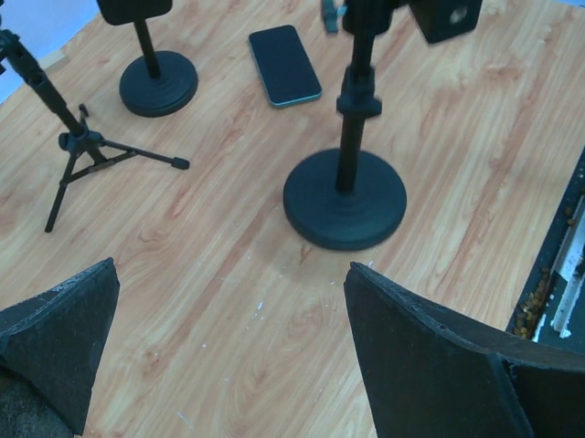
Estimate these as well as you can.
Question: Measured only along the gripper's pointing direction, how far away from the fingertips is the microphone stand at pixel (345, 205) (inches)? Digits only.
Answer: 6.2

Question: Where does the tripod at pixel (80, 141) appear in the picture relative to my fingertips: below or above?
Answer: above

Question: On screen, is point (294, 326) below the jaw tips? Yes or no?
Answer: yes

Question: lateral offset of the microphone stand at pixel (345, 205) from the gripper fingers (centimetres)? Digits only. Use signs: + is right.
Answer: 10.1

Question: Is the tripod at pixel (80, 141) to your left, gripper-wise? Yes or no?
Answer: yes

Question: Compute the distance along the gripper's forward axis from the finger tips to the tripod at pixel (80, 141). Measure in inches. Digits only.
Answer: 10.6

